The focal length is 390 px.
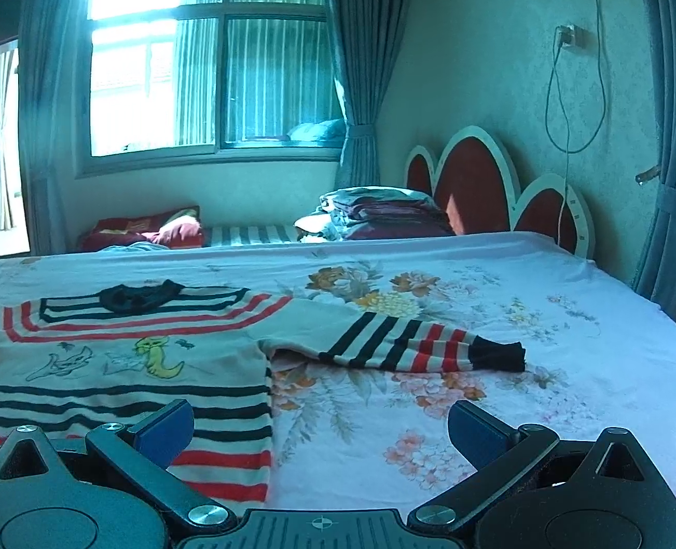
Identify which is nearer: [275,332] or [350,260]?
[275,332]

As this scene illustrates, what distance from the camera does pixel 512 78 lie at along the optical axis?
142.8 cm

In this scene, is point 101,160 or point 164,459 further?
point 101,160

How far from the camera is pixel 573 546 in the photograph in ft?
0.132

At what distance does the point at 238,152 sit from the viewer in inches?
86.76

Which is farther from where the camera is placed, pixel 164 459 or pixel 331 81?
pixel 331 81

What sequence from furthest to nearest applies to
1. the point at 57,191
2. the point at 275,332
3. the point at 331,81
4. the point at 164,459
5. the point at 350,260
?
1. the point at 331,81
2. the point at 57,191
3. the point at 350,260
4. the point at 275,332
5. the point at 164,459

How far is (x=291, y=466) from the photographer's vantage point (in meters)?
0.328

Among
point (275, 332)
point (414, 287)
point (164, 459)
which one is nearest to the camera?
point (164, 459)

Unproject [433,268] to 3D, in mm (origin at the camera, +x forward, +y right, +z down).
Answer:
(842, 212, -15)

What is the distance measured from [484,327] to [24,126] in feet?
8.115

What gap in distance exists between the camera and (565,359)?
51.4 centimetres

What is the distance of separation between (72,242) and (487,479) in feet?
8.443

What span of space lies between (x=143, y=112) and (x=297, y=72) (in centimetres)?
99.9

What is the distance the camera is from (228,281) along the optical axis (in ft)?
2.424

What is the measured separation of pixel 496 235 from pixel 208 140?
1867 millimetres

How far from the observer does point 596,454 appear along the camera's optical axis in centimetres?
6.6

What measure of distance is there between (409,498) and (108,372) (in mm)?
394

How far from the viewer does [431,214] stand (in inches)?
60.64

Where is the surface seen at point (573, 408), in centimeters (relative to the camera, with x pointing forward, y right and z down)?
(40.9, 30.4, 16.3)

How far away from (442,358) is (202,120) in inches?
87.05

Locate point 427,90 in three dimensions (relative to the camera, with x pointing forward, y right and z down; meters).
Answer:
(2.125, 0.547, -1.128)

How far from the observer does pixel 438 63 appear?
1.971m
